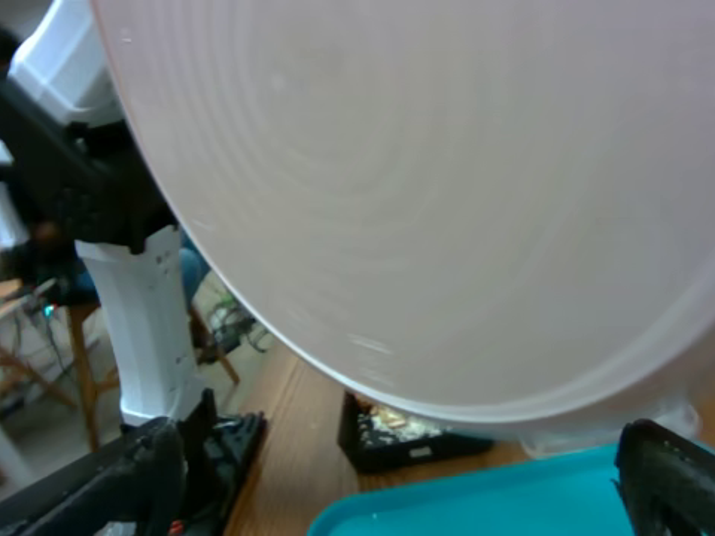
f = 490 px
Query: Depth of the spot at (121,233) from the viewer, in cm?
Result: 37.7 centimeters
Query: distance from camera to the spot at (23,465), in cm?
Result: 193.6 centimeters
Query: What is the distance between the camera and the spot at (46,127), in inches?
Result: 13.5 inches
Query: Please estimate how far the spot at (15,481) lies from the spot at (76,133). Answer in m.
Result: 2.094 meters
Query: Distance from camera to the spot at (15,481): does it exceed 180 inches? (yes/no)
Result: No
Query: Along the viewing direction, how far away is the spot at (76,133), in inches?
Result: 14.0 inches
